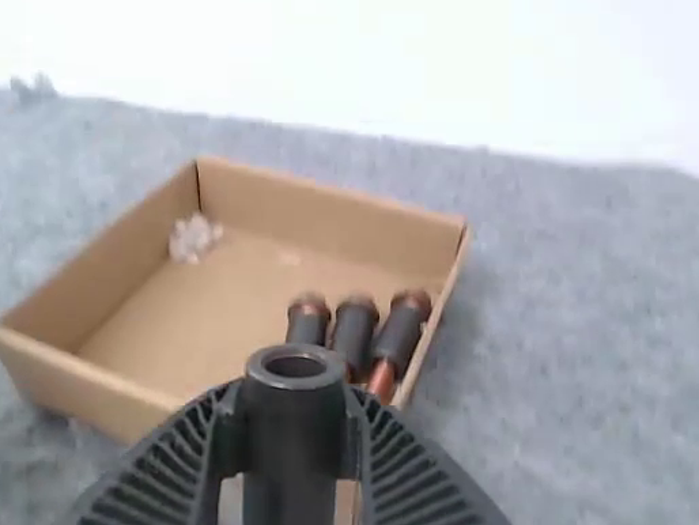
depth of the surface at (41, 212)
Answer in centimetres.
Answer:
38.2 centimetres
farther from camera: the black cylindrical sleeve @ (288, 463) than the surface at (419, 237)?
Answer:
No
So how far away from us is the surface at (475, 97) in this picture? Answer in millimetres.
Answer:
453 millimetres
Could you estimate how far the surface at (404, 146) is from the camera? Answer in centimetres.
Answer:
46.8 centimetres
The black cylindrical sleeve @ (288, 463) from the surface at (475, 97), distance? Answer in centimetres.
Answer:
38.6 centimetres
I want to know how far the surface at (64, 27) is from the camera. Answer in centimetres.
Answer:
48.0 centimetres
